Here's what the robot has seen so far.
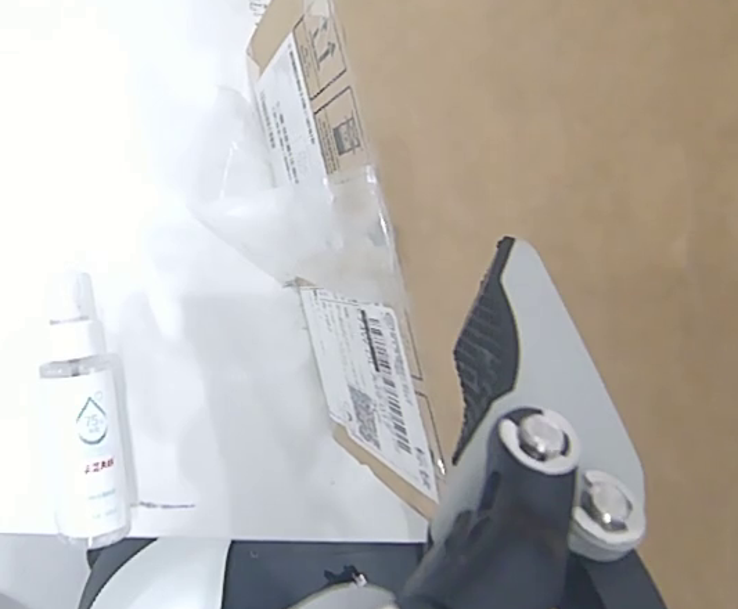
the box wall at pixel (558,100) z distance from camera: 186 millimetres
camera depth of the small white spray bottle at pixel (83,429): 321 millimetres
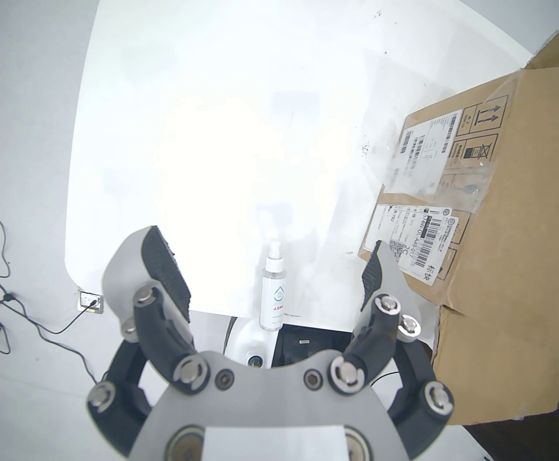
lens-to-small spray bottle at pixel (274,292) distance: 305 millimetres
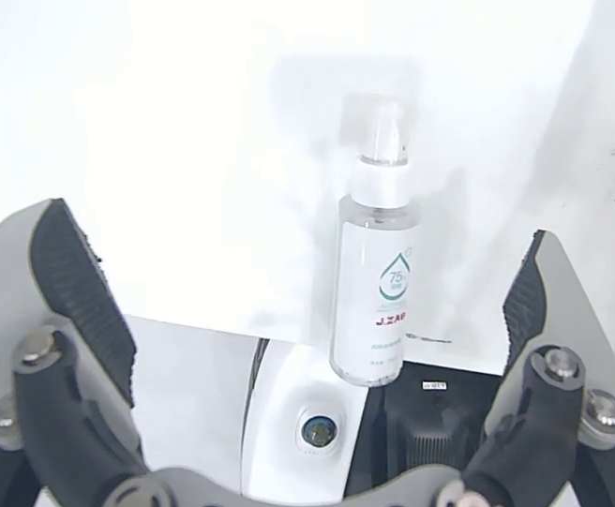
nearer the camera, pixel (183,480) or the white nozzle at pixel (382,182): pixel (183,480)
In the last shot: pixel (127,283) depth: 249 millimetres
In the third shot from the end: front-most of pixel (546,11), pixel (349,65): pixel (546,11)
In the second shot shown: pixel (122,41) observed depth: 246 millimetres
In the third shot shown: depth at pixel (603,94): 208 millimetres
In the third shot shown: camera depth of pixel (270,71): 201 millimetres
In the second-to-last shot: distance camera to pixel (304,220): 329 millimetres
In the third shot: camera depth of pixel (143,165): 219 millimetres
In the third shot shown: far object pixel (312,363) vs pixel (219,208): pixel (312,363)
